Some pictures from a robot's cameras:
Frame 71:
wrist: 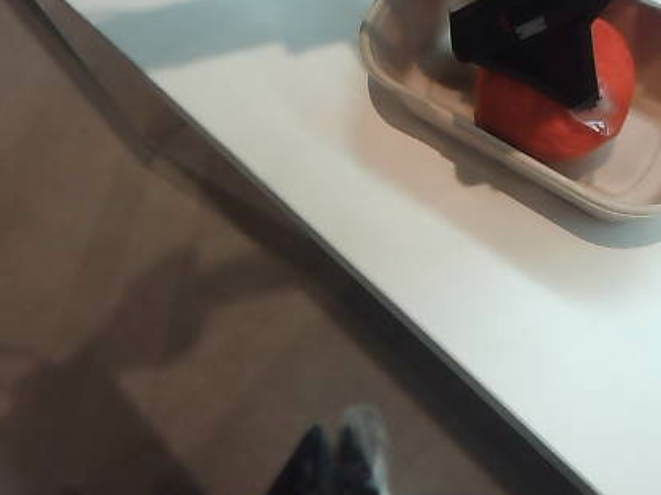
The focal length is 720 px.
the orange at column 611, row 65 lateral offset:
Right 0.100 m
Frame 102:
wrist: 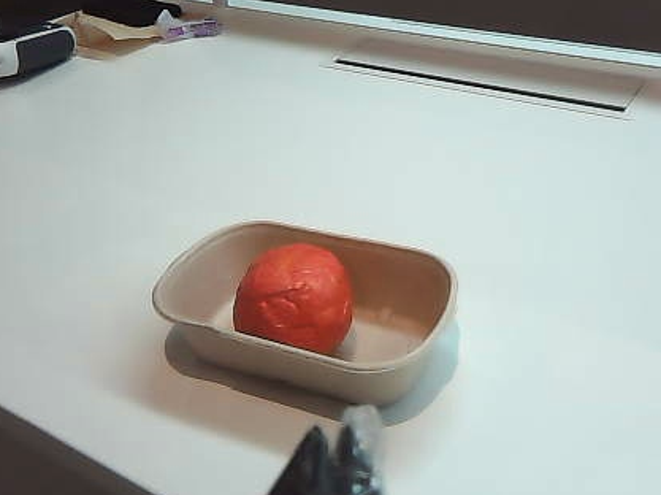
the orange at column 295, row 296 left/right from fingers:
Left 0.059 m
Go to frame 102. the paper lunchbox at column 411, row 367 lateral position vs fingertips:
Right 0.009 m
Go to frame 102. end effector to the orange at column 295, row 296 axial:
0.251 m
